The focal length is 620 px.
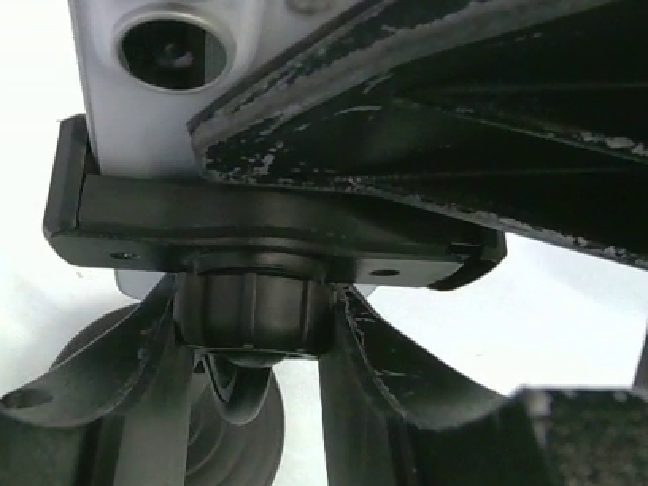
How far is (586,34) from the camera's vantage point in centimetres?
6.9

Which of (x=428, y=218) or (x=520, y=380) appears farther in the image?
(x=520, y=380)

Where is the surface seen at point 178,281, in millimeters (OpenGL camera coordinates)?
(-30, -8, -127)

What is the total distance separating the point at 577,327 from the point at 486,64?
335 mm

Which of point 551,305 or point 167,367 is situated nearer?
point 167,367

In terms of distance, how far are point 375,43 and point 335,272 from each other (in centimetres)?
5.7

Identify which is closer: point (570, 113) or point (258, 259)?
point (570, 113)

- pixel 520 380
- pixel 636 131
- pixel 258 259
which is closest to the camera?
pixel 636 131

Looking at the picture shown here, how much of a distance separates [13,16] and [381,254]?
0.345 meters

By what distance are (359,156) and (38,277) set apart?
25.5cm

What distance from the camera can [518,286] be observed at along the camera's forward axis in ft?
1.246

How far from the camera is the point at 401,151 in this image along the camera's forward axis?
0.321 feet

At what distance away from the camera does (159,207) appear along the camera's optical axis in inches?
4.52

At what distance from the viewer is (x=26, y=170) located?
0.323 m

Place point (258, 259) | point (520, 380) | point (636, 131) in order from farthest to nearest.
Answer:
point (520, 380)
point (258, 259)
point (636, 131)

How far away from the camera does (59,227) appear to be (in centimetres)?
11.3

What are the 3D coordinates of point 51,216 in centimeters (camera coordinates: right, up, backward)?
(-5.2, 0.5, -11.5)

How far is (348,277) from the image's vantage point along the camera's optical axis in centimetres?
13.0

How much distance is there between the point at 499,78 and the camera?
80 mm

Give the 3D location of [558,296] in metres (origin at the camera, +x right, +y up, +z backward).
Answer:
(0.138, -0.031, -0.385)

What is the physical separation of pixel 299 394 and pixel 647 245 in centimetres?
6.3

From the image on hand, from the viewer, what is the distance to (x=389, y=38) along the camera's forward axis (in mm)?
78

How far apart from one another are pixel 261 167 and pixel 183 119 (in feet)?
0.050
